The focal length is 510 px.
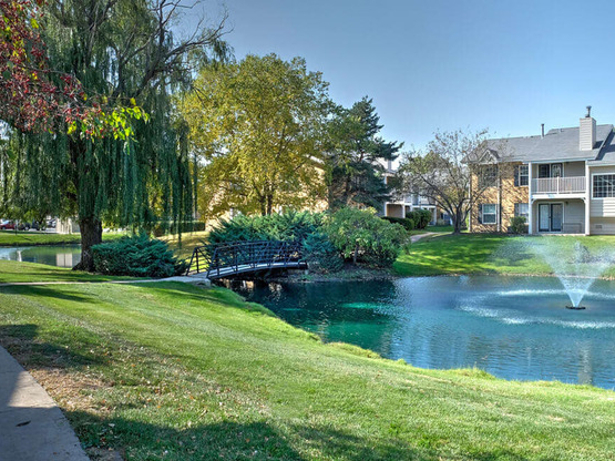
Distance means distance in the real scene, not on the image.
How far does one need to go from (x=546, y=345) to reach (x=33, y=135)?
16.6 metres

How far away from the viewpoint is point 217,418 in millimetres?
4972

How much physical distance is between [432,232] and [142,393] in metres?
44.3

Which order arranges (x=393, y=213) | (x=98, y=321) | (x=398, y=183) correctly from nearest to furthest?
(x=98, y=321)
(x=398, y=183)
(x=393, y=213)

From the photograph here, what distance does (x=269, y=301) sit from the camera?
71.2 feet

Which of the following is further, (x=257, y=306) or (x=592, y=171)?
(x=592, y=171)

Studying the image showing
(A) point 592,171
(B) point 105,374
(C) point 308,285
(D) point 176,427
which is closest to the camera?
(D) point 176,427

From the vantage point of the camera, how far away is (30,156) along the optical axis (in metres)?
17.0

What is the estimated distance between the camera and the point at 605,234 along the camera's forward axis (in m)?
36.0

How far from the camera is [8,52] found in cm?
699

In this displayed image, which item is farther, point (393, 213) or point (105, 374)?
point (393, 213)

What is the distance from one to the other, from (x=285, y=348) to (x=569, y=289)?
18223 mm

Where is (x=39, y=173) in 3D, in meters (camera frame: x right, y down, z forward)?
(-8.94, -1.90, 17.12)

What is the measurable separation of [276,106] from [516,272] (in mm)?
18151

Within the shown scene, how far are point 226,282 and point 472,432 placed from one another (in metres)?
23.9

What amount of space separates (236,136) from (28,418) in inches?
1225

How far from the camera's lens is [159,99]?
763 inches

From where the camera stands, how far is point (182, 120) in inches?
837

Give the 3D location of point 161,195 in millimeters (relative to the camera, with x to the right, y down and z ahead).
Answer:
(-5798, -1385, 20306)

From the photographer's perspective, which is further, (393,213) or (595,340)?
(393,213)

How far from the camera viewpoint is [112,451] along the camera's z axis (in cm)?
405

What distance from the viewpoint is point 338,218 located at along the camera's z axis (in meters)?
29.7

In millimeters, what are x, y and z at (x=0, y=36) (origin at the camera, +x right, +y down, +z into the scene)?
(-3979, -2522, 6665)
